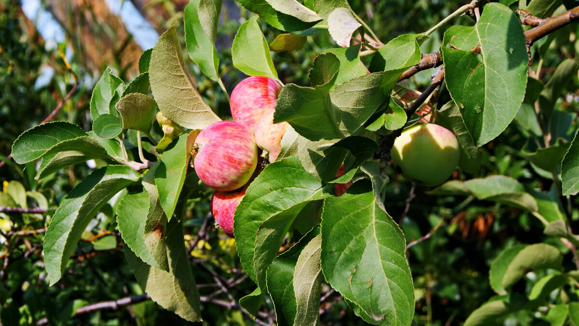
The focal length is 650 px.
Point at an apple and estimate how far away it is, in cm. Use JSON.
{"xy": [225, 155], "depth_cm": 44.9}
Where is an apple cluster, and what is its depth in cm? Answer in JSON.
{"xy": [238, 146], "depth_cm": 46.6}
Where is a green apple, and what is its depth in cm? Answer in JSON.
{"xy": [426, 153], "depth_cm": 46.7}
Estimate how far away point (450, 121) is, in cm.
50.7
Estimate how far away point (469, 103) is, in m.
0.40
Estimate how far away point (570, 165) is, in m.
0.41
